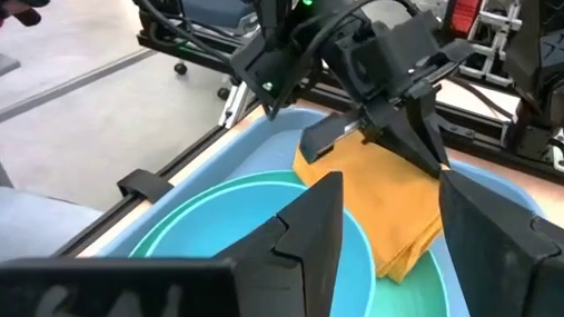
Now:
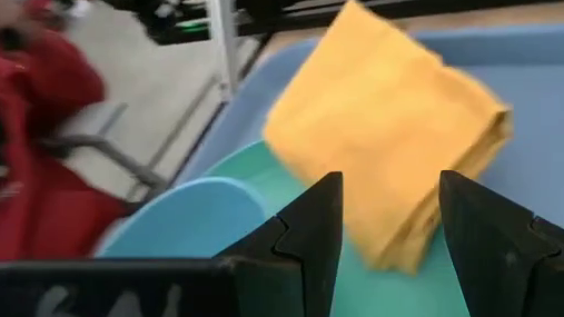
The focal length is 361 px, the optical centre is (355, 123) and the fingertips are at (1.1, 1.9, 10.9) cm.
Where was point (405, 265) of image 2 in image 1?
[399, 275]
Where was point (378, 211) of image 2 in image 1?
[387, 231]
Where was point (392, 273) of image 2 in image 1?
[385, 279]
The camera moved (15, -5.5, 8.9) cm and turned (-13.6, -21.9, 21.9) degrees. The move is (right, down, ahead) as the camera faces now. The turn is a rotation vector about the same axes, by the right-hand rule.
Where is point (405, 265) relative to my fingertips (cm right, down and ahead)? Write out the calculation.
Match in image 1: (399, 275)
Lens distortion: small
Without the rotation = (399, 275) rotated by (13.6, 21.9, -21.9) degrees = (588, 141)
Shift in x = 588 - 405 = 183 px
Pixels from centre = 588 - 355 = 233 px
Depth = (focal length * move right - pixels from centre * move ahead) / shift = (361 * 15 - 233 * 8.9) / 183 = (5415 - 2073.7) / 183 = 3341.3 / 183 = 18.3 cm
Right of the camera = (x - centre x) * depth / focal length = (405 - 355) * 18.3 / 361 = 2.5 cm
Down from the camera = (y - centre y) * depth / focal length = (265 - 123) * 18.3 / 361 = 7.2 cm
From the fingertips = (right, down, depth) - fingertips = (2.5, 7.2, 18.3) - (1.1, 1.9, 10.9) = (1.4, 5.3, 7.4) cm
Between the fingers? no
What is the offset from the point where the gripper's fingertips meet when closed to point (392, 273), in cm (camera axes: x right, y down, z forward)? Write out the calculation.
Match in image 1: (385, 279)
Lens distortion: small
Without the rotation = (385, 279) rotated by (13.6, 21.9, -21.9) degrees = (572, 150)
Shift in x = 572 - 392 = 180 px
Pixels from centre = 572 - 355 = 217 px
Depth = (focal length * move right - pixels from centre * move ahead) / shift = (361 * 15 - 217 * 8.9) / 180 = (5415 - 1931.3) / 180 = 3483.7 / 180 = 19.4 cm
Right of the camera = (x - centre x) * depth / focal length = (392 - 355) * 19.4 / 361 = 2.0 cm
Down from the camera = (y - centre y) * depth / focal length = (273 - 123) * 19.4 / 361 = 8.1 cm
From the fingertips = (right, down, depth) - fingertips = (2.0, 8.1, 19.4) - (1.1, 1.9, 10.9) = (0.9, 6.2, 8.5) cm
Between the fingers? no
